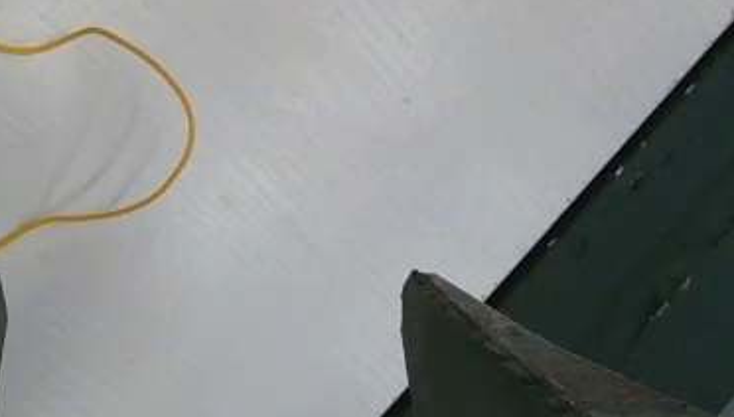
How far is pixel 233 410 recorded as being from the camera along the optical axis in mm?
310

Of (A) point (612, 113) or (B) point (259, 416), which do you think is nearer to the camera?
(B) point (259, 416)

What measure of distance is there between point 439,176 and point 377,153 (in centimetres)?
2.7

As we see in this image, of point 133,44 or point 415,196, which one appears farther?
point 415,196

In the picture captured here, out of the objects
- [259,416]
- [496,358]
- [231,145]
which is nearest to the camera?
[496,358]

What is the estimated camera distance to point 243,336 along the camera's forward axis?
0.304 metres

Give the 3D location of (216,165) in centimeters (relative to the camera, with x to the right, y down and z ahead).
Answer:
(-5.1, -1.5, 28.5)

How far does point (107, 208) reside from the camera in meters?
0.272

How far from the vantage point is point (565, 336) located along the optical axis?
1.209ft

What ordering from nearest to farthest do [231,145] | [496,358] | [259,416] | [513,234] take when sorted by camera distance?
[496,358] → [231,145] → [259,416] → [513,234]

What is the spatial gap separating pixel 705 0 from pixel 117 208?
241mm

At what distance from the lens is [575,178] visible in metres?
0.351

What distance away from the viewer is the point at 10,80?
0.249m

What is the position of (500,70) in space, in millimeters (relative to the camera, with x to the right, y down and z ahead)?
(47, -51, 325)

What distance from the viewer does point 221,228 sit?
0.291 m

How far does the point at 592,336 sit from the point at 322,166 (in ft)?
0.475

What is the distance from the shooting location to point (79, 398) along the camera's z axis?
0.283 metres

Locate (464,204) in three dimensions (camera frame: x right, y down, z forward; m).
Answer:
(0.035, -0.002, 0.332)

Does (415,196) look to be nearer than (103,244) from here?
No

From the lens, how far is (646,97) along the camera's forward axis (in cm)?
35.6

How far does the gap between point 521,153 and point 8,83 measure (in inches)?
7.45

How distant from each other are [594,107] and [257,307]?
0.151m

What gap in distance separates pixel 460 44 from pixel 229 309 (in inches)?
4.92
